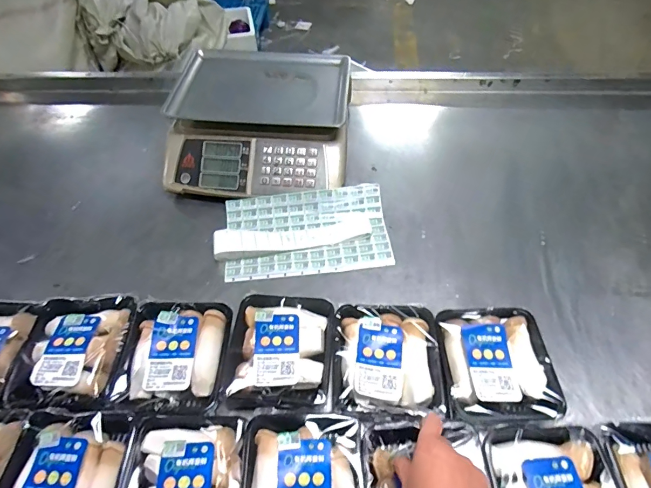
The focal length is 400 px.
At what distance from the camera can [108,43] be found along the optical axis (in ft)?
4.976

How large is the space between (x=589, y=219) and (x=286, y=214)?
54.0 cm

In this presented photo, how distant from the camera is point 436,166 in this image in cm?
81.5

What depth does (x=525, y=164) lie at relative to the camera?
2.614 feet

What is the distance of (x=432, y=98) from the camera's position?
0.958 m

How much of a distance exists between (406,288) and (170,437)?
388 mm

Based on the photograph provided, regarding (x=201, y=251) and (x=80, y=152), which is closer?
(x=201, y=251)

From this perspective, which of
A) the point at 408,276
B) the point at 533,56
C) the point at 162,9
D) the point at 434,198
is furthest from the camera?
the point at 533,56

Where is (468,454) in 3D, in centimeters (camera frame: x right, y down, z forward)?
(16.2, 23.7, 44.8)

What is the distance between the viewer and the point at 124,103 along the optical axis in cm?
96.2

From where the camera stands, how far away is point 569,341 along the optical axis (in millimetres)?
584

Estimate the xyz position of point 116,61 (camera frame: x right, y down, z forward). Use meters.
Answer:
(-0.838, -0.731, 1.620)

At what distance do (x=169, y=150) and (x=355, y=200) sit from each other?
367 mm

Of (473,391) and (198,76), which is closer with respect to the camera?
(473,391)

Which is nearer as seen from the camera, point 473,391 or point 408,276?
point 473,391

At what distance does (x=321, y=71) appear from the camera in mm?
827

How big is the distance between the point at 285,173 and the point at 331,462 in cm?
48.3

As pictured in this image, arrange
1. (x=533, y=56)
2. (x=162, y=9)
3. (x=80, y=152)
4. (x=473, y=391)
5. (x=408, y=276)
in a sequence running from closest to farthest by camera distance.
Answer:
(x=473, y=391), (x=408, y=276), (x=80, y=152), (x=162, y=9), (x=533, y=56)

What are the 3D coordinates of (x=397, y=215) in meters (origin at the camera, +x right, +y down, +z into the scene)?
(0.132, -0.051, 0.730)

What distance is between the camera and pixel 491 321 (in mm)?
550

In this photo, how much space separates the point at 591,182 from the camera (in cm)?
75.7

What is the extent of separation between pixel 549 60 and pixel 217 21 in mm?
1851

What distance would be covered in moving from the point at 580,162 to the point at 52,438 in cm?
96.3
